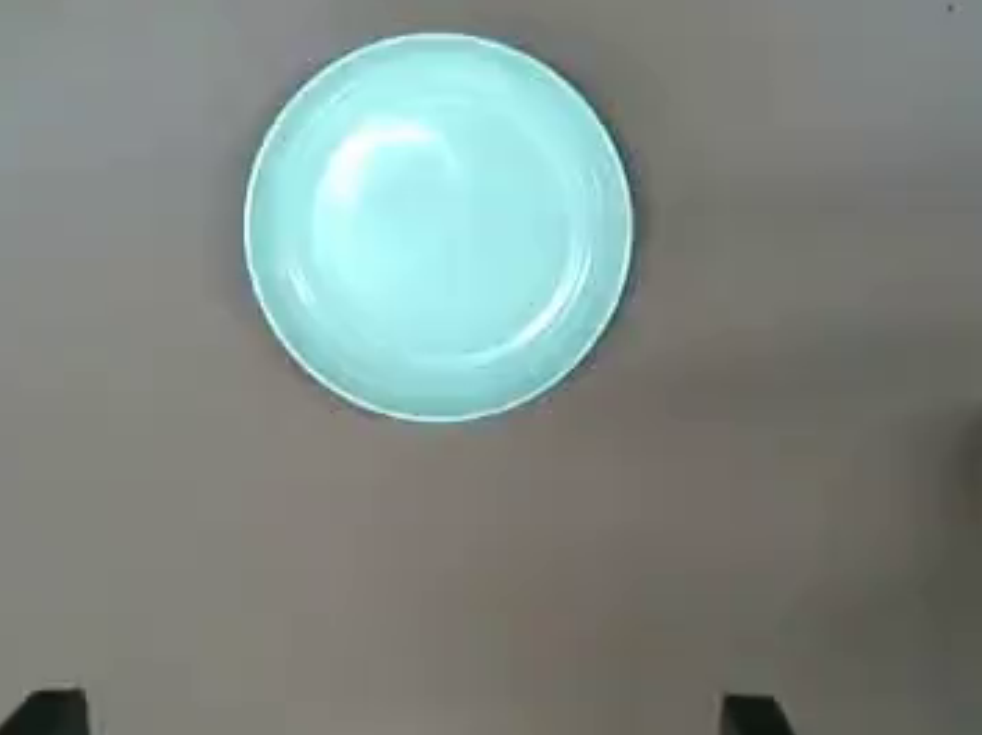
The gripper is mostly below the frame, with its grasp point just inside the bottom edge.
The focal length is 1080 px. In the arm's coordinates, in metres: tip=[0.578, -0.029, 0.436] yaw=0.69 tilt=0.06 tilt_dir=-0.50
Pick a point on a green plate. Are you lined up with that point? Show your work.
Green plate: pixel (442, 228)
Where the gripper would land: (449, 315)
Offset right in the image ≈ -0.004 m
Offset up in the image ≈ 0.046 m
Image right, in the arm's axes = (cos(yaw), sin(yaw)) = (cos(0.69), sin(0.69)) = (0.771, 0.637)
Image up, in the arm's axes = (-sin(yaw), cos(yaw)) = (-0.637, 0.771)
Move = offset right * image right + offset up * image up = -0.004 * (0.771, 0.637) + 0.046 * (-0.637, 0.771) = (-0.032, 0.033) m
Target = tip + move = (0.578, -0.029) + (-0.032, 0.033) = (0.546, 0.004) m
Length of the move = sqrt((-0.032)^2 + 0.033^2) = 0.046 m
Lined up (within 0.02 m)? 0.046 >= 0.02, so no
